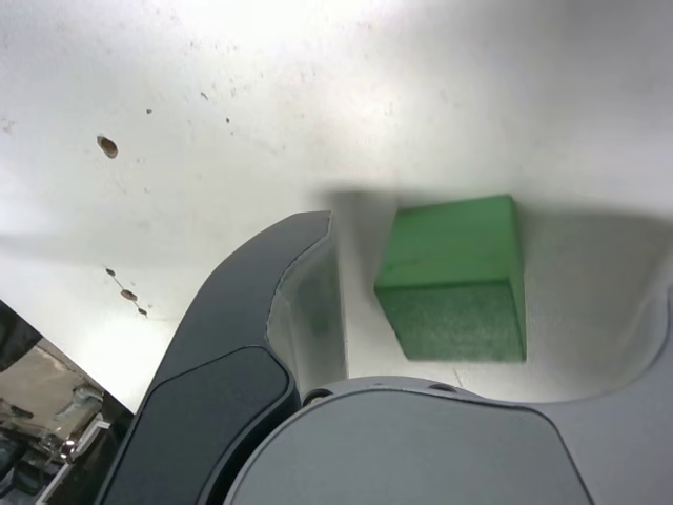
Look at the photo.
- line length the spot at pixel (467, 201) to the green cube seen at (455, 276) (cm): 3.6
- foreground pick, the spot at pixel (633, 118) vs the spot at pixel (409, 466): spot at pixel (409, 466)
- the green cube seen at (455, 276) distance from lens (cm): 11.7
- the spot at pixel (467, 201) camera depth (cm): 14.1
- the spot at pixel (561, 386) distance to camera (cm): 19.6
